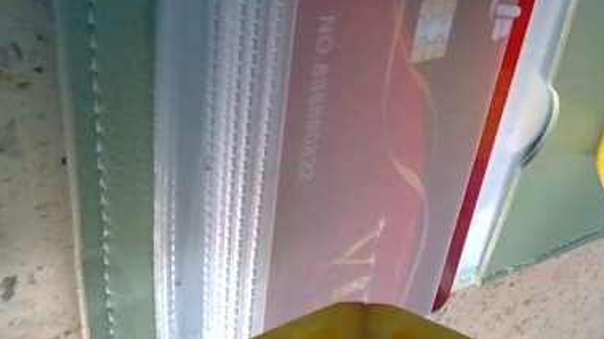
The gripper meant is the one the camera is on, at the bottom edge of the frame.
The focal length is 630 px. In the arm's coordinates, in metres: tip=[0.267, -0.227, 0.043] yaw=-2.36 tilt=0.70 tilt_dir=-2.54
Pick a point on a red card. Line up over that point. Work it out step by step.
Red card: at (386, 127)
Going straight down, the gripper lands at: (282, 254)
Offset right in the image: about 0.022 m
Offset up in the image: about 0.018 m
Image right, in the arm's axes = (cos(yaw), sin(yaw)) = (cos(-2.36), sin(-2.36)) = (-0.710, -0.704)
Image up, in the arm's axes = (-sin(yaw), cos(yaw)) = (0.704, -0.710)
Move = offset right * image right + offset up * image up = 0.022 * (-0.710, -0.704) + 0.018 * (0.704, -0.710) = (-0.003, -0.028) m
Goal = tip + move = (0.267, -0.227) + (-0.003, -0.028) = (0.264, -0.255) m
Distance to move = sqrt((-0.003)^2 + (-0.028)^2) = 0.028 m
Lined up already (within 0.02 m)? 0.028 >= 0.02, so no
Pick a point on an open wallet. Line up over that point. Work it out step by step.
Open wallet: at (117, 127)
Going straight down, the gripper lands at: (282, 254)
Offset right in the image: about -0.019 m
Offset up in the image: about 0.030 m
Image right, in the arm's axes = (cos(yaw), sin(yaw)) = (cos(-2.36), sin(-2.36)) = (-0.710, -0.704)
Image up, in the arm's axes = (-sin(yaw), cos(yaw)) = (0.704, -0.710)
Move = offset right * image right + offset up * image up = -0.019 * (-0.710, -0.704) + 0.030 * (0.704, -0.710) = (0.035, -0.008) m
Goal = tip + move = (0.267, -0.227) + (0.035, -0.008) = (0.302, -0.235) m
Distance to move = sqrt(0.035^2 + (-0.008)^2) = 0.036 m
Lined up already (within 0.02 m)? 0.036 >= 0.02, so no
